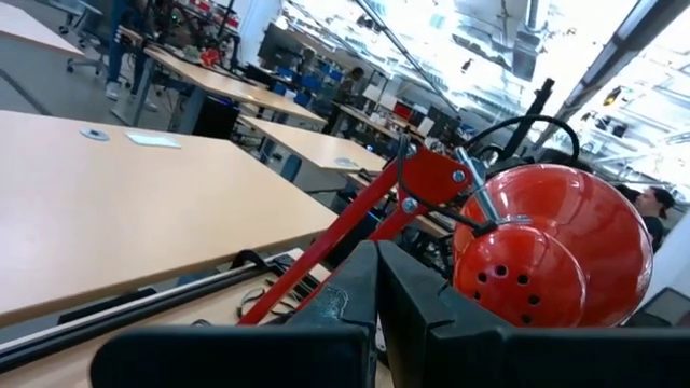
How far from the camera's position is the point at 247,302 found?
73.2cm

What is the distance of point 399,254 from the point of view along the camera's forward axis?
91 mm

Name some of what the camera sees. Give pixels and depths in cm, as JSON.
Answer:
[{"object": "vented cap", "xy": [525, 274], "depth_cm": 15.1}]

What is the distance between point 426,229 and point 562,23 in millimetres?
3378

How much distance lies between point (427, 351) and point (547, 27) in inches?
201.17

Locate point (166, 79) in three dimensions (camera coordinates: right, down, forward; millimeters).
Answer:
(-1786, -1167, 3429)

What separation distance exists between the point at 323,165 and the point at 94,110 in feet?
8.528

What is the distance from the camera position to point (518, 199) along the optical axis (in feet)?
0.763

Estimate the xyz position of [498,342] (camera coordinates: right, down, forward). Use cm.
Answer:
(1.7, 1.6, 3.8)

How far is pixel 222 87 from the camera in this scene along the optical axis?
2.950 m

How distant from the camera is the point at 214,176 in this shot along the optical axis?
123.2 cm

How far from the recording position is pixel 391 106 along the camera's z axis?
5.535m

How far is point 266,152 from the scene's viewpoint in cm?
402.2

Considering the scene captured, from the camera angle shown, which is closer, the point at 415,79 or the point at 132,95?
the point at 132,95

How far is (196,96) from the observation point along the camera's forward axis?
10.128ft

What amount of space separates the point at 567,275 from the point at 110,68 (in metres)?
4.598

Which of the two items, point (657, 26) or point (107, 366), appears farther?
point (657, 26)
